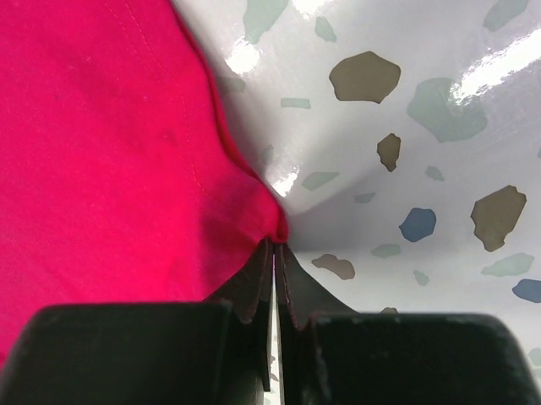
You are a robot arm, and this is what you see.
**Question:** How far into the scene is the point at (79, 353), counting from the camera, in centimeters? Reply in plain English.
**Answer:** Relative to the camera, the point at (79, 353) sits at a depth of 3.1 centimeters.

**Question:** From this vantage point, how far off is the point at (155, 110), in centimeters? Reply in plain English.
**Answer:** The point at (155, 110) is at a depth of 13.6 centimeters.

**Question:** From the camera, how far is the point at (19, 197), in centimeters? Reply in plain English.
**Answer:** Measured from the camera, the point at (19, 197) is 19.6 centimeters away.

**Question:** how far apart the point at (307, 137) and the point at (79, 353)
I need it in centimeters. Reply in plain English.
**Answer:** The point at (79, 353) lies at a distance from the point at (307, 137) of about 10.2 centimeters.

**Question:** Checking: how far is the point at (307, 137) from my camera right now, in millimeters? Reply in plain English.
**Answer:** The point at (307, 137) is at a depth of 121 millimeters.

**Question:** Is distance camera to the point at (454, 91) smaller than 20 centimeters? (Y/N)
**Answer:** Y

